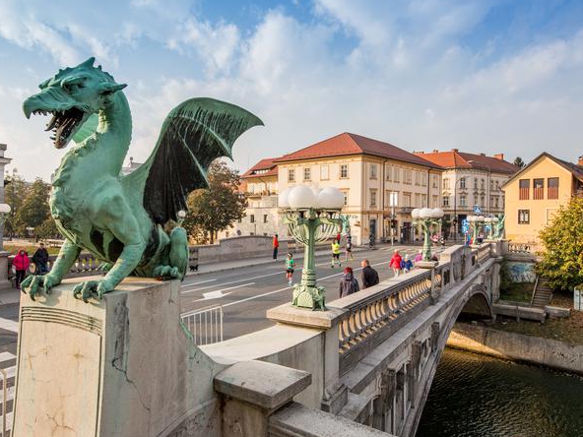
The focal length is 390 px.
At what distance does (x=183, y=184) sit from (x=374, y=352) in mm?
4894

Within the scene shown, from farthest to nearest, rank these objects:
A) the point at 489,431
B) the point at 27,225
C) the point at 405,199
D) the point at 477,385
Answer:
the point at 405,199, the point at 27,225, the point at 477,385, the point at 489,431

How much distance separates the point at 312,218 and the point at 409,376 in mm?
4789

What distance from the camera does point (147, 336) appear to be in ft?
7.92

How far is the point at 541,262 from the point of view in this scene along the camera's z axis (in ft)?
88.2

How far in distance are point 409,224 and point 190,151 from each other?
49349 mm

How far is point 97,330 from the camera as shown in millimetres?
2183

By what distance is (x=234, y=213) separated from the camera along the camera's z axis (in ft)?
107

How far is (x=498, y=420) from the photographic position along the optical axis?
1599 centimetres

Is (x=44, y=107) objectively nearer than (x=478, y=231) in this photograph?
Yes

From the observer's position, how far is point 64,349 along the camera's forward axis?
230cm

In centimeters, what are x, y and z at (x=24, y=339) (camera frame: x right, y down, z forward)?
(-170, 77, 244)

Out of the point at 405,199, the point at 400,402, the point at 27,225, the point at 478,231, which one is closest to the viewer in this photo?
the point at 400,402

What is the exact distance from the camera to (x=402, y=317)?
8273mm

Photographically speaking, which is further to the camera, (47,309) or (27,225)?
(27,225)

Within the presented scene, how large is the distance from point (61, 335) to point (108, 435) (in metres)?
0.65

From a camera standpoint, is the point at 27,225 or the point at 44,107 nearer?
the point at 44,107

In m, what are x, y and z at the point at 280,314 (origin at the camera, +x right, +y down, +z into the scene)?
(-0.15, 1.22, 4.98)

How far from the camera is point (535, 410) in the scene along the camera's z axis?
16690 mm

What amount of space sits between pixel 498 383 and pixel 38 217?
4445cm

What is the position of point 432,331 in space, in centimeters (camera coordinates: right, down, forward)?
(370, 296, 1038)

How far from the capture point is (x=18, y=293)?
13.0 meters

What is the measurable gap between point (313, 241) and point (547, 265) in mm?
25977
